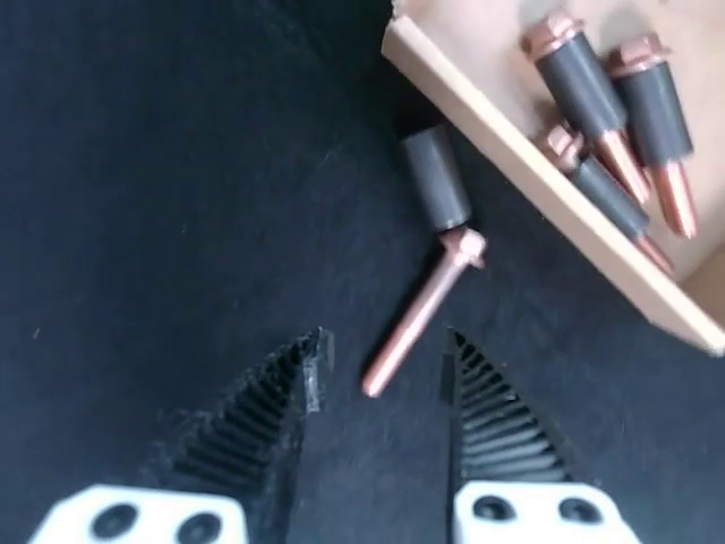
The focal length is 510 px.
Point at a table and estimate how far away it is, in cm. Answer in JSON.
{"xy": [135, 171], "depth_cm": 19.7}
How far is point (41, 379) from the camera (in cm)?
20.5
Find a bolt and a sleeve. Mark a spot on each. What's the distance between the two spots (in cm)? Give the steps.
Bolt: at (421, 315), depth ≈ 20.4 cm
Sleeve: at (435, 176), depth ≈ 19.0 cm
Gap across the image ≈ 5.3 cm
Depth gap = 20.4 - 19.0 = 1.4 cm
Straight-line distance = √(gap across the image² + depth gap²) = √(5.3² + 1.4²) = 5.5 cm
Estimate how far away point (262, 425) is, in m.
0.10
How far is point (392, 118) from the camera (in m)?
0.20
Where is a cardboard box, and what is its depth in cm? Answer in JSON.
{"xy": [511, 147], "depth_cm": 15.6}
